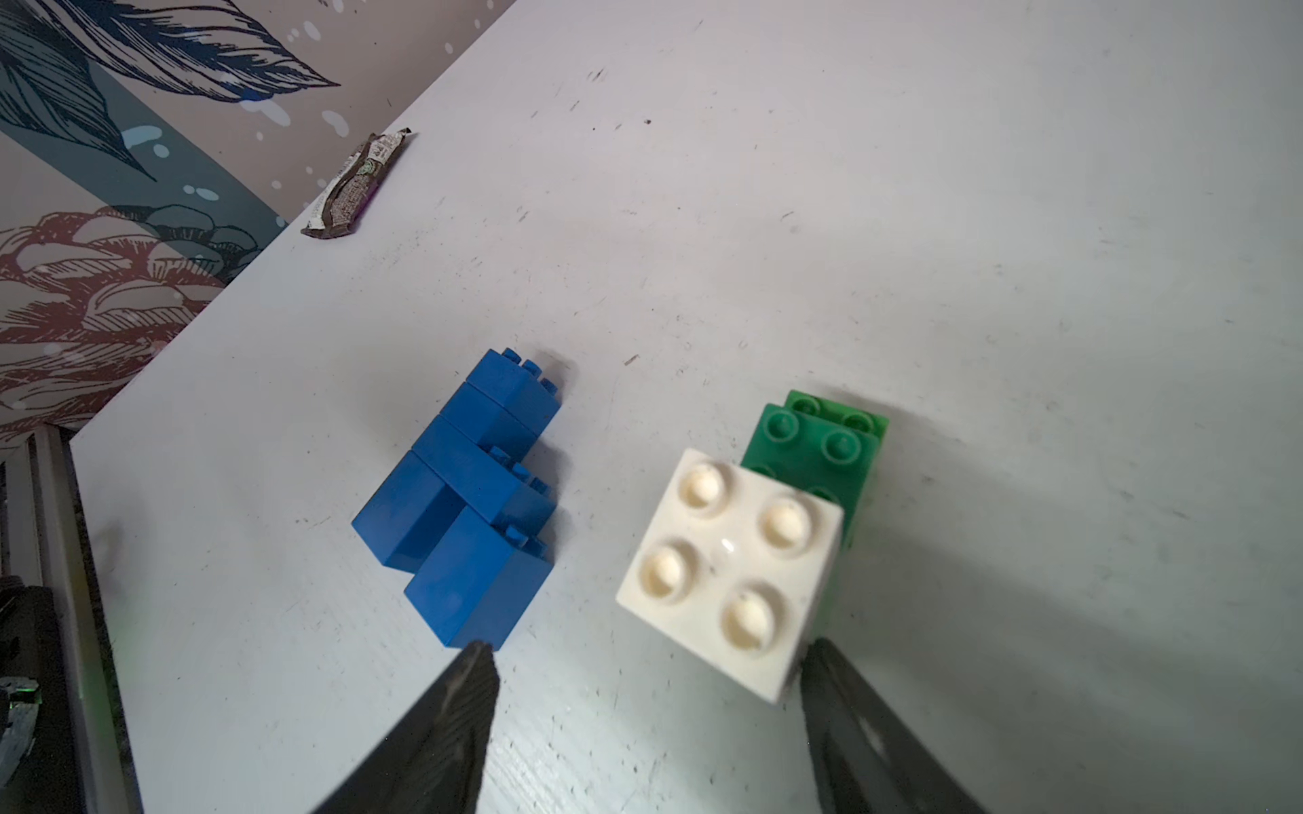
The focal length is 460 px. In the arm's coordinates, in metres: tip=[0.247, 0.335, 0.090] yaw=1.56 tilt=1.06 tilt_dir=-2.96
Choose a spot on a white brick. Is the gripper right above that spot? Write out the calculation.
White brick: at (733, 564)
Going straight down, the gripper lands at: (725, 683)
Error right in the image: about 0.022 m
Error up in the image: about 0.013 m
Image right, in the arm's axes = (cos(yaw), sin(yaw)) = (cos(1.56), sin(1.56)) = (0.011, 1.000)
Image up, in the arm's axes = (-sin(yaw), cos(yaw)) = (-1.000, 0.011)
Move = error right * image right + error up * image up = 0.022 * (0.011, 1.000) + 0.013 * (-1.000, 0.011) = (-0.013, 0.022) m
Target = tip + move = (0.247, 0.335) + (-0.013, 0.022) = (0.234, 0.357) m
Length of the move = sqrt((-0.013)^2 + 0.022^2) = 0.026 m
Lined up (within 0.02 m)? 0.026 >= 0.02, so no
